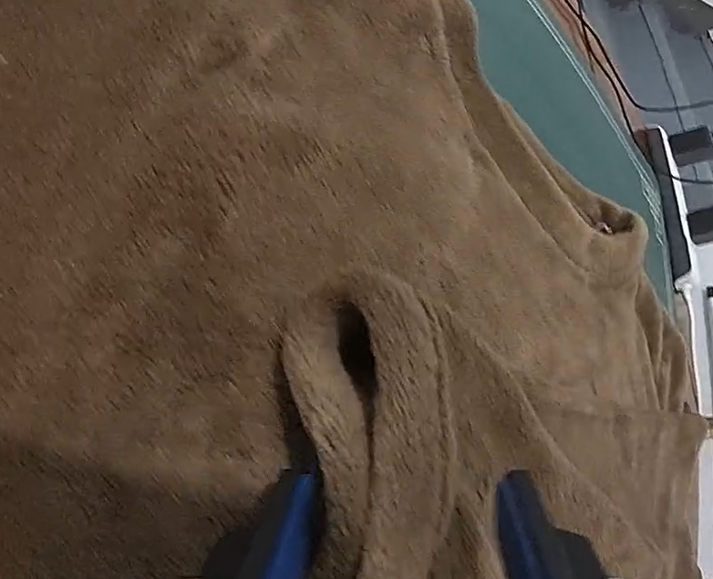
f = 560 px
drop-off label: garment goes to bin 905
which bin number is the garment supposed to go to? bin 905
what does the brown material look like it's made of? soft fleece or plush fabric
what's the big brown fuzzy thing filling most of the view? a piece of clothing
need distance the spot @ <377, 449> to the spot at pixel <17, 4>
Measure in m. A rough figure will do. 0.14 meters
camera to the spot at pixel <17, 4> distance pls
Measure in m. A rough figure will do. 0.10 meters
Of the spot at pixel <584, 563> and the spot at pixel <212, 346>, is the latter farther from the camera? yes
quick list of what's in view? A brown fuzzy garment, a green surface, black cables, some white and black equipment, and two blue and black gripper tips.
